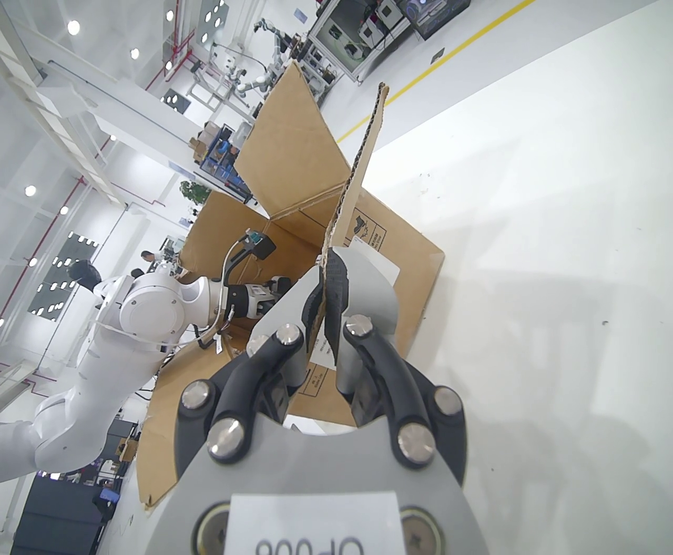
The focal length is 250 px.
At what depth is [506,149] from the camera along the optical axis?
1.010 feet

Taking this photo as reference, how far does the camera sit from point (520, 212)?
0.261 metres

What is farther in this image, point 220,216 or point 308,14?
point 308,14

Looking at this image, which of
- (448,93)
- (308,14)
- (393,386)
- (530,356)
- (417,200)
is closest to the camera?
(393,386)

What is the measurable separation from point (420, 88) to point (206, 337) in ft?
7.590

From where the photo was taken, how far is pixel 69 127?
409.1 centimetres

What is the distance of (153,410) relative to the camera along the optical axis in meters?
0.274

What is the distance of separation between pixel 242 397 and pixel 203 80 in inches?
269.03

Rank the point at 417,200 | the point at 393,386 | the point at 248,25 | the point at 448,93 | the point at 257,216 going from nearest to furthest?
the point at 393,386 < the point at 417,200 < the point at 257,216 < the point at 448,93 < the point at 248,25

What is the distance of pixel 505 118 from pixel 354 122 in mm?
2898

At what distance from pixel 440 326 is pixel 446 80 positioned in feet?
6.655

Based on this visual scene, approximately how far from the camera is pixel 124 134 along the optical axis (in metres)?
4.379

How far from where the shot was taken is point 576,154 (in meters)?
0.233

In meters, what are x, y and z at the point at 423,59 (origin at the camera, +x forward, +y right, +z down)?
(2.065, 0.837, -1.804)

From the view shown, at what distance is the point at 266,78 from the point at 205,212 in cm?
530.5

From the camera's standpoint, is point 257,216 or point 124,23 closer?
point 257,216

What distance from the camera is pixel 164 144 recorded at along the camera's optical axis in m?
4.653

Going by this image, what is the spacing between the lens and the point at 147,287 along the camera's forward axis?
33.3cm

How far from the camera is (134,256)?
6.089 m

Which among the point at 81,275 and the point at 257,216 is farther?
the point at 81,275

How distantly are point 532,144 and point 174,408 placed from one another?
489 millimetres

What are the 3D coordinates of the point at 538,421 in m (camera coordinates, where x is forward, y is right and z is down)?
(0.180, 0.164, 0.118)

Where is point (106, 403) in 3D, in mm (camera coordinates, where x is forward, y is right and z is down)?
(349, -320, 198)
